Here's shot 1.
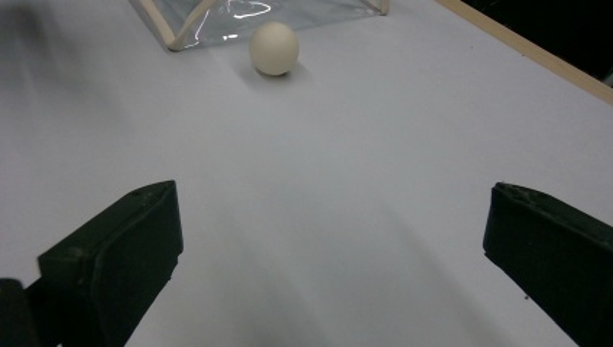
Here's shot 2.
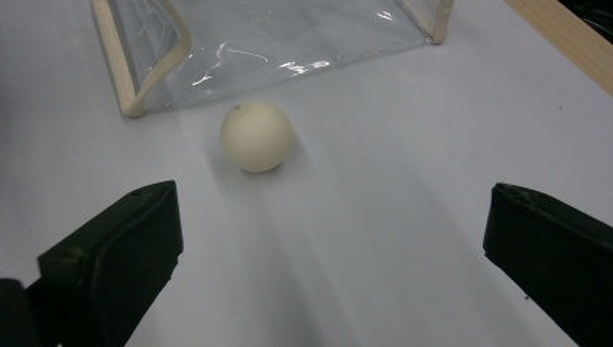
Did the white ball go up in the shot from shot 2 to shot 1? Yes.
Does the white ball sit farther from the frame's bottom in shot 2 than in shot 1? No.
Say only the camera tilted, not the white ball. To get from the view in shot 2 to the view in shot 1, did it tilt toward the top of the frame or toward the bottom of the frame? Toward the bottom of the frame.
